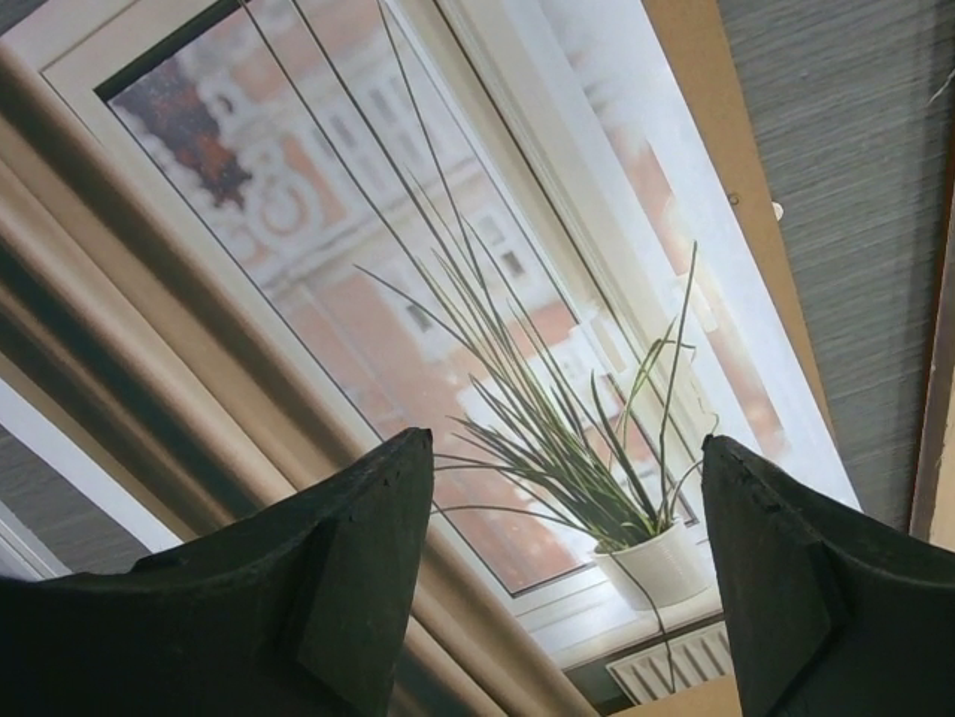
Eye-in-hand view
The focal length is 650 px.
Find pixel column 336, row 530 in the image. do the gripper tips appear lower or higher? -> higher
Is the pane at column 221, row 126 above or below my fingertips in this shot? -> above
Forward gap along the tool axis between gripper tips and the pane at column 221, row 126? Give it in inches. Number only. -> 4.6
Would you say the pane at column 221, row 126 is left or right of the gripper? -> left
